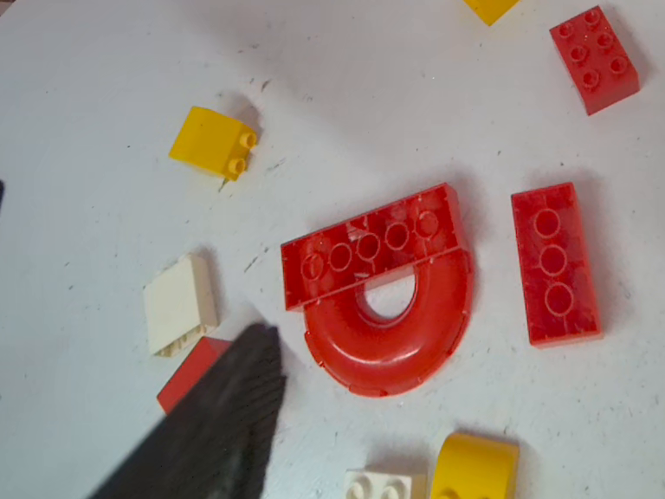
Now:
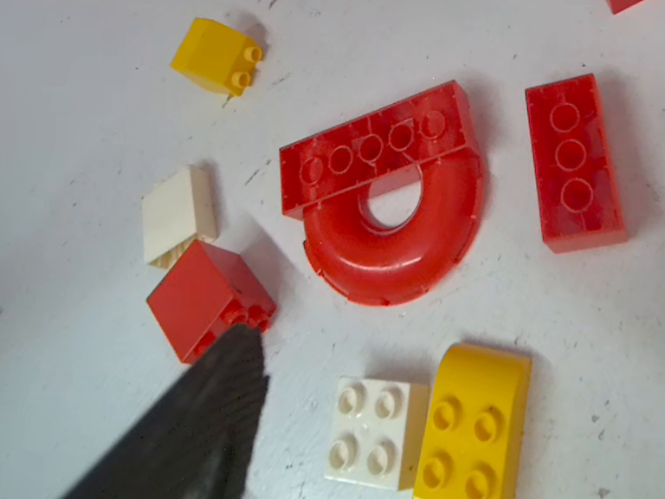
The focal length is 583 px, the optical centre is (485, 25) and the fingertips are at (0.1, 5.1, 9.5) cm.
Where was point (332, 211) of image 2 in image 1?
[332, 306]
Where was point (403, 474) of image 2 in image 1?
out of view
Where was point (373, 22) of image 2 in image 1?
[364, 112]
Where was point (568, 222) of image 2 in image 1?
[551, 323]
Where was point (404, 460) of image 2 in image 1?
out of view
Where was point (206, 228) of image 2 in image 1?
[209, 318]
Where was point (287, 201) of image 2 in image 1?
[290, 297]
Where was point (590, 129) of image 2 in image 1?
[569, 236]
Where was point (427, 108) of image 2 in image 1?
[420, 209]
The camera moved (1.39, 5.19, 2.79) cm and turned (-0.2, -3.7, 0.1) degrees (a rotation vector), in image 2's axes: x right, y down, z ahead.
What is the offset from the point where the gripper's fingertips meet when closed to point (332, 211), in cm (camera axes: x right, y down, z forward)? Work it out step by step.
In image 1: (332, 306)
Lens distortion: small, but non-square pixels can throw off triangulation
Depth: about 27.8 cm
Right of the camera: about -7.3 cm
Down from the camera: about 8.3 cm
From the fingertips = (right, down, depth) - fingertips = (-7.3, 8.3, 27.8) - (0.1, 5.1, 9.5) = (-7.4, 3.2, 18.3) cm
Between the fingers? no
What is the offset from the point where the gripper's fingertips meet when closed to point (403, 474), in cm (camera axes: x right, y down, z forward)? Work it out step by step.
In image 1: out of view, so can't triangulate
Depth: about 21.6 cm
Right of the camera: about -3.0 cm
Down from the camera: about 15.5 cm
From the fingertips = (right, down, depth) - fingertips = (-3.0, 15.5, 21.6) - (0.1, 5.1, 9.5) = (-3.1, 10.4, 12.1) cm
Between the fingers? no
